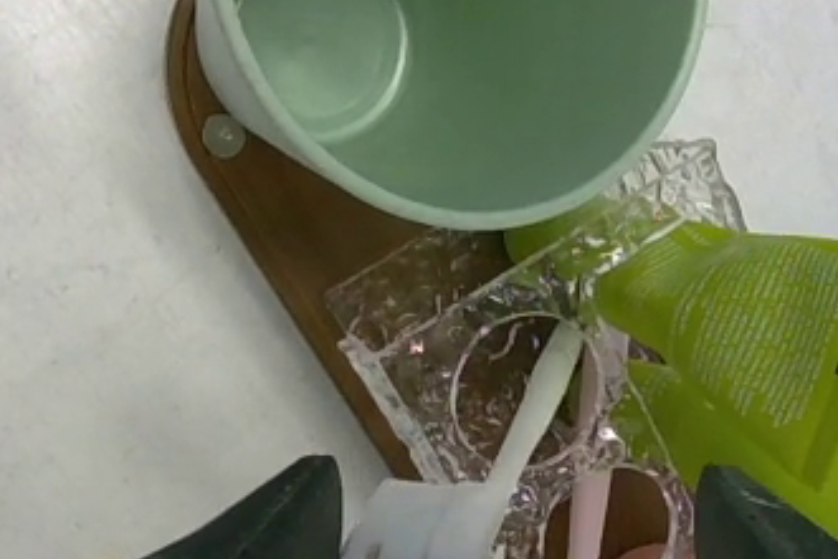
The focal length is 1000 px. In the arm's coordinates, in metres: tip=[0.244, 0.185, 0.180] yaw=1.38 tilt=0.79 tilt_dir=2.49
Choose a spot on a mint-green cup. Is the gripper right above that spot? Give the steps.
Mint-green cup: at (451, 3)
Spot straight below the gripper: (358, 380)
Gap right in the image ~ 0.036 m
Gap up in the image ~ 0.090 m
Image right, in the arm's axes = (cos(yaw), sin(yaw)) = (cos(1.38), sin(1.38)) = (0.190, 0.982)
Image up, in the arm's axes = (-sin(yaw), cos(yaw)) = (-0.982, 0.190)
Move = gap right * image right + gap up * image up = 0.036 * (0.190, 0.982) + 0.090 * (-0.982, 0.190) = (-0.082, 0.052) m
Target = tip + move = (0.244, 0.185) + (-0.082, 0.052) = (0.162, 0.237) m
Distance to move = sqrt((-0.082)**2 + 0.052**2) = 0.097 m
Lined up (within 0.02 m)? 0.097 >= 0.02, so no
